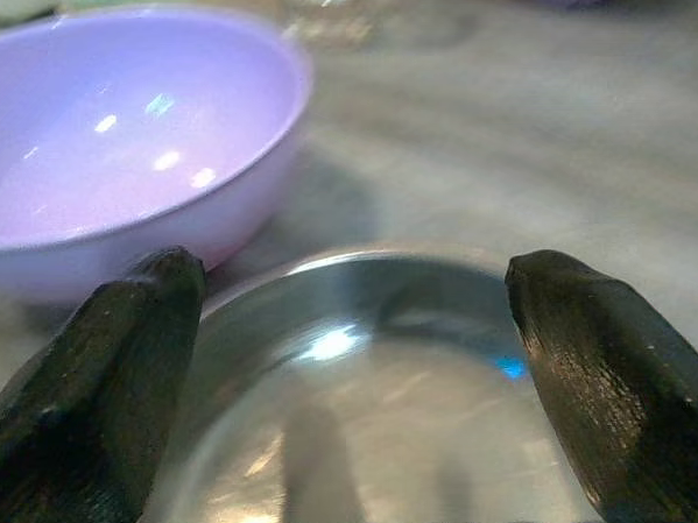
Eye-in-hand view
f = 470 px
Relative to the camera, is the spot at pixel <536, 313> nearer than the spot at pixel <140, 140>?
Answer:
yep
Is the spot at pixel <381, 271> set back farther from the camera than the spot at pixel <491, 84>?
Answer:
nope
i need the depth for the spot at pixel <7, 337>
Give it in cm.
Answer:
About 16.6cm from the camera.
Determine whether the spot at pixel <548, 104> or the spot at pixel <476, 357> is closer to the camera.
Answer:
The spot at pixel <476, 357>, by the look of it.
